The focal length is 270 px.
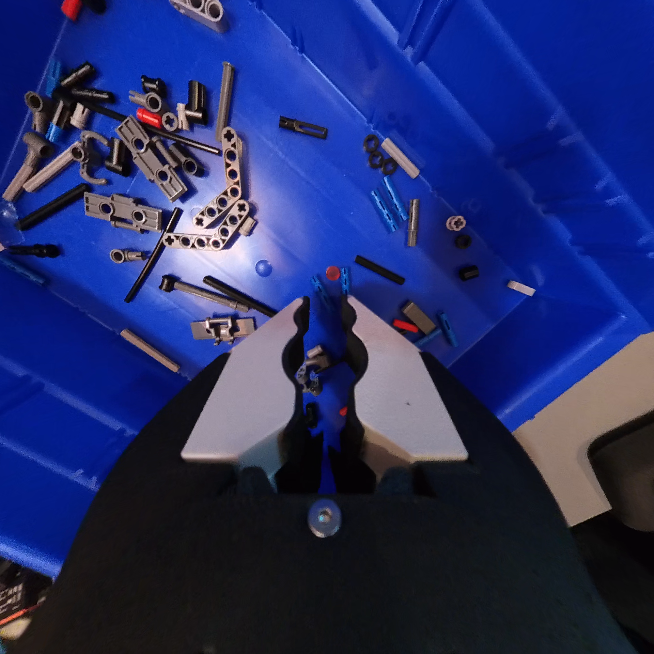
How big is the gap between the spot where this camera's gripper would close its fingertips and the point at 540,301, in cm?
12.0

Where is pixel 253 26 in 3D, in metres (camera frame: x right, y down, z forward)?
(-0.033, -0.135, 0.123)

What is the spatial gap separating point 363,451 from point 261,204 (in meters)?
0.132

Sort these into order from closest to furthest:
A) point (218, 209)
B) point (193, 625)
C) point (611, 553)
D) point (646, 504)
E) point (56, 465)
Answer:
point (193, 625)
point (56, 465)
point (218, 209)
point (646, 504)
point (611, 553)

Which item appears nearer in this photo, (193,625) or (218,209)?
(193,625)

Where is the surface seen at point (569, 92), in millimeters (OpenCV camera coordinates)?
(59, -57, 67)

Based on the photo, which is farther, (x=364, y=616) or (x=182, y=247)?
(x=182, y=247)

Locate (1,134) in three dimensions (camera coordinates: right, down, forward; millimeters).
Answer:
(-155, -92, 131)

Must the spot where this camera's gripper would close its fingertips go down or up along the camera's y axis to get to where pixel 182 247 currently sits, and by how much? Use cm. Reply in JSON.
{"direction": "up", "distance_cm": 2.7}

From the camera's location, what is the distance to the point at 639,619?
37.9 centimetres

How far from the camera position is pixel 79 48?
125mm

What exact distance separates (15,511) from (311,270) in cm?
15.2

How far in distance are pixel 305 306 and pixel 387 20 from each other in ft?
0.321

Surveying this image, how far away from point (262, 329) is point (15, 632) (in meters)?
0.427

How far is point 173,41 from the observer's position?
12.5 centimetres

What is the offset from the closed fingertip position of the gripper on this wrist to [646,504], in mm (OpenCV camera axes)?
(231, 144, 47)

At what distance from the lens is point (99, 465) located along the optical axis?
0.118 meters

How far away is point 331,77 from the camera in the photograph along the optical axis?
0.128 metres

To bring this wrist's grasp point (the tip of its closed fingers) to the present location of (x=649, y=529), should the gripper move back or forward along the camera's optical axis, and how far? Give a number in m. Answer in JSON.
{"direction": "forward", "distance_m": 0.057}

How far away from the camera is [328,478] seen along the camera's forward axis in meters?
0.133

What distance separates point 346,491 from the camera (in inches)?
5.05

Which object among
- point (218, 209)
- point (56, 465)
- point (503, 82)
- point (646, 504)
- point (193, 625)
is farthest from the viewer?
point (646, 504)

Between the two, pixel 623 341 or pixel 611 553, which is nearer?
pixel 623 341

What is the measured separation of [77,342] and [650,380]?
1.179ft

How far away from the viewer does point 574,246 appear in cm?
10.8

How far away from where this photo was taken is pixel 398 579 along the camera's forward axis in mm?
42

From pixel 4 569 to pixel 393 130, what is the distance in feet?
1.282
